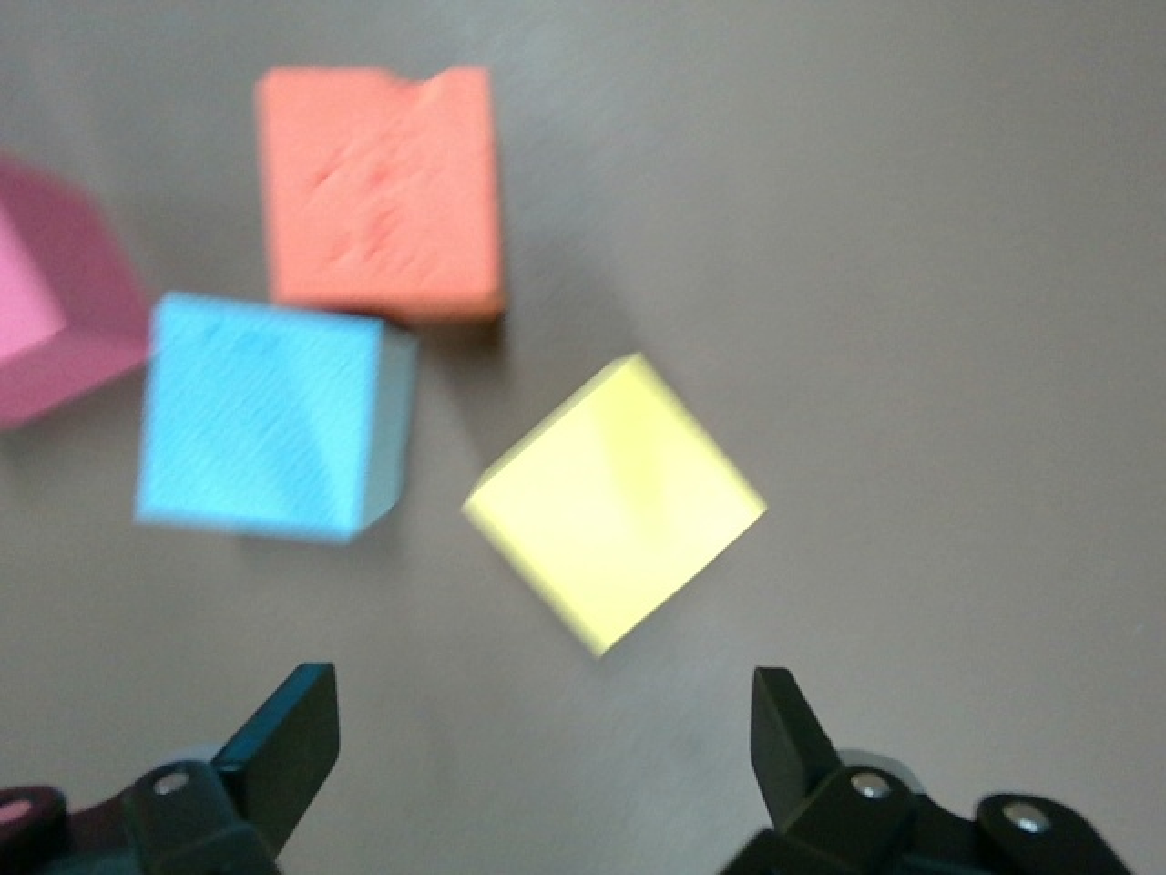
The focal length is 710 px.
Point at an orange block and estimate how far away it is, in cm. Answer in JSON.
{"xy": [379, 192], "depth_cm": 19.5}
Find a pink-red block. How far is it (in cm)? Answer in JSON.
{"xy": [57, 292], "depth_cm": 19.4}
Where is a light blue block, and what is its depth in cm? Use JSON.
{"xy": [265, 416], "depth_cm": 19.4}
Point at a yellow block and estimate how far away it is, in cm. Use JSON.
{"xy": [616, 502], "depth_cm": 20.2}
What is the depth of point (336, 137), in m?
0.193
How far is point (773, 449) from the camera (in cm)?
27.0
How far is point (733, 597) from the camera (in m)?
0.273
